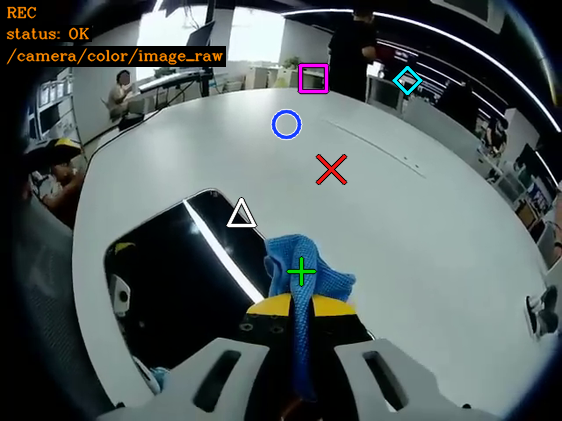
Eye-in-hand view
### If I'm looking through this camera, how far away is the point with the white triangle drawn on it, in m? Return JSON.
{"answer_m": 0.182}

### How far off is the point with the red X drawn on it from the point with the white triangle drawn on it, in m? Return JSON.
{"answer_m": 0.150}

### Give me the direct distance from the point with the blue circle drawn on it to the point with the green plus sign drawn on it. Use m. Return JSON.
{"answer_m": 0.349}

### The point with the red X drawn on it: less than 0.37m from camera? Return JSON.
{"answer": true}

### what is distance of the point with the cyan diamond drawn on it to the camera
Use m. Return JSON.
{"answer_m": 3.618}

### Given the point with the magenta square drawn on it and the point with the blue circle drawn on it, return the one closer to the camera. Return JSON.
{"answer": "point with the blue circle drawn on it"}

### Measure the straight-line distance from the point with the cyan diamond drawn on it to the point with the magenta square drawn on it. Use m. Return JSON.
{"answer_m": 3.175}

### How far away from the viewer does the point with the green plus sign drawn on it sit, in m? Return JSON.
{"answer_m": 0.112}

